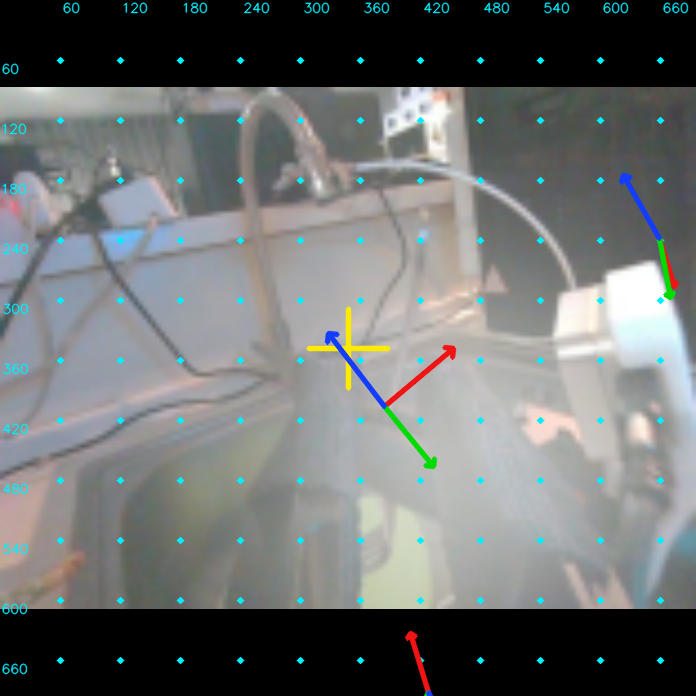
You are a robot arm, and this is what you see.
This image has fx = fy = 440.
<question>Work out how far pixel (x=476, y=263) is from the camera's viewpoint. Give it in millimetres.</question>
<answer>636</answer>
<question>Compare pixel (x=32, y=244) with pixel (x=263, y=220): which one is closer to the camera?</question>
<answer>pixel (x=32, y=244)</answer>
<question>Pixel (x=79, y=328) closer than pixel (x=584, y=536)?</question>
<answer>no</answer>
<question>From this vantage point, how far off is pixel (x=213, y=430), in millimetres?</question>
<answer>510</answer>
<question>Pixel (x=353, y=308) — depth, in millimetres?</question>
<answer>695</answer>
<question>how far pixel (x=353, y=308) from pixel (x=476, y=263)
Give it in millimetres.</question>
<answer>198</answer>
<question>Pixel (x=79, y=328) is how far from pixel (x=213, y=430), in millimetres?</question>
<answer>188</answer>
